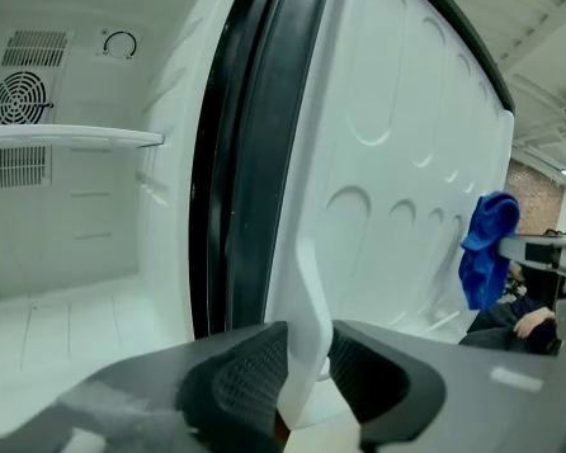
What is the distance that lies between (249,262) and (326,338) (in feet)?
0.187

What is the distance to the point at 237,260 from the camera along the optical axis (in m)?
0.101

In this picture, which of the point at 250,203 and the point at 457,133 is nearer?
the point at 250,203

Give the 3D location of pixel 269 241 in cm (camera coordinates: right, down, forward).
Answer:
(-0.7, 0.8, 10.2)

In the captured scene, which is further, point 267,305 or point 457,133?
point 457,133

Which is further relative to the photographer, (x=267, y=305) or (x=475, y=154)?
(x=475, y=154)

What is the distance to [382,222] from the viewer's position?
0.141 meters

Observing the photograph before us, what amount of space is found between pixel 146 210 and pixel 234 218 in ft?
0.467

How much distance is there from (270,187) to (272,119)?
0.031 m

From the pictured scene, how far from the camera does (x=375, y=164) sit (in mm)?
120

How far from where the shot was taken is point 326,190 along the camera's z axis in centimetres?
11.5

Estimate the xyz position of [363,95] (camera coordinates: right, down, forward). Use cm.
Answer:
(5.0, -8.4, 10.1)

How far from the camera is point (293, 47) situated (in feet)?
0.226

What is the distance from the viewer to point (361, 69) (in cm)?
9.4

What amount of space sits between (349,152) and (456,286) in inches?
12.69

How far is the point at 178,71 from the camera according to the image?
0.107 metres

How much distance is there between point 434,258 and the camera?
194 millimetres

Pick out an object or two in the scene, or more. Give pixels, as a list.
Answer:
- blue cloth (489, 250)
